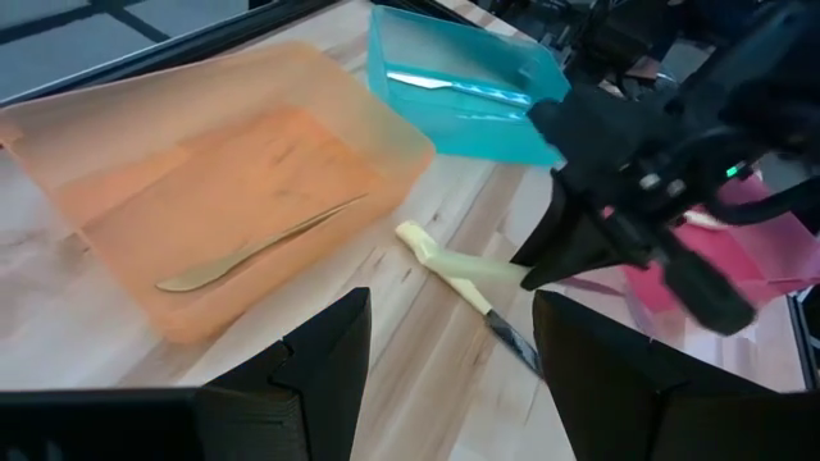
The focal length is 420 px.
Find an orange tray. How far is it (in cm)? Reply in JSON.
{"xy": [188, 158], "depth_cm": 35.7}
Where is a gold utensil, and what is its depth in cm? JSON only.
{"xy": [206, 273], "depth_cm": 30.3}
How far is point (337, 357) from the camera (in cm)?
7.5
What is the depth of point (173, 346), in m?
0.268
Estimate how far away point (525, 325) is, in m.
0.365
